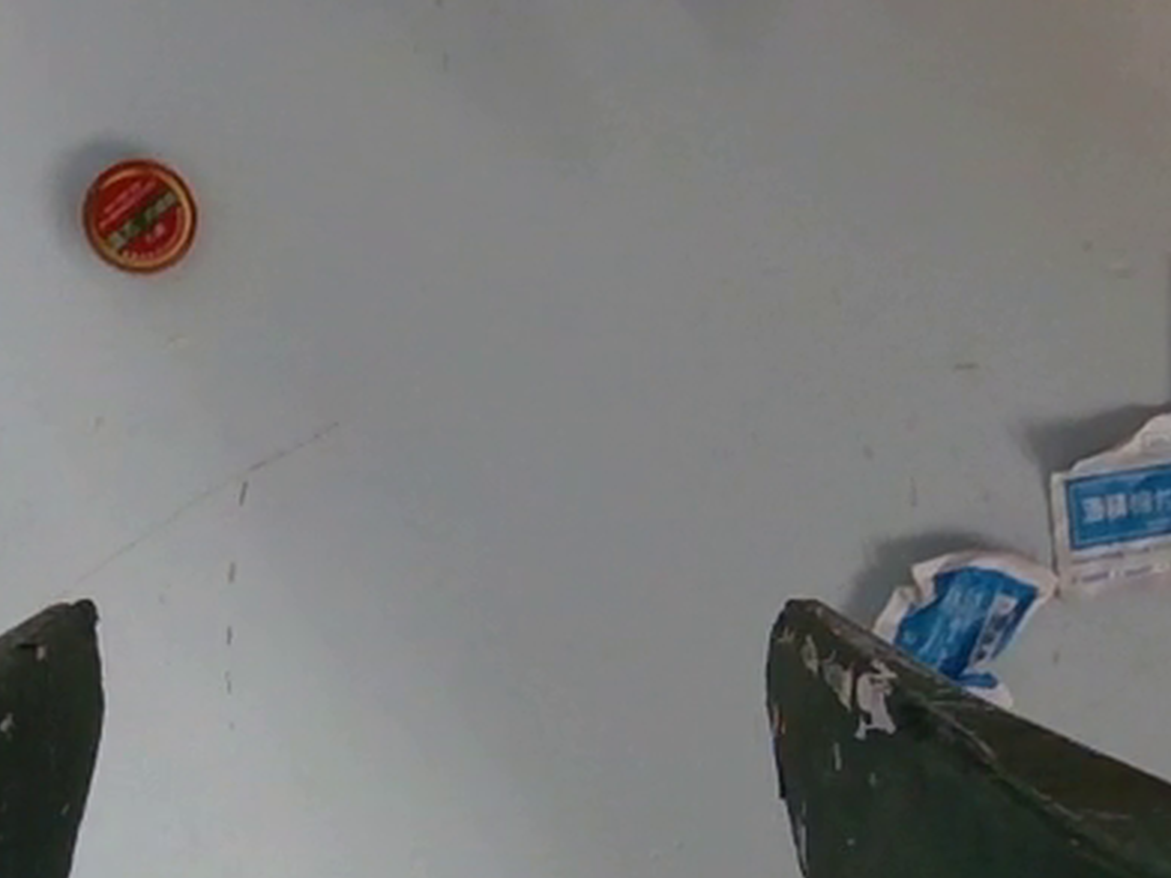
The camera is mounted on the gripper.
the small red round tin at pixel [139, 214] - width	1in
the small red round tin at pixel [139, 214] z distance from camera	12in
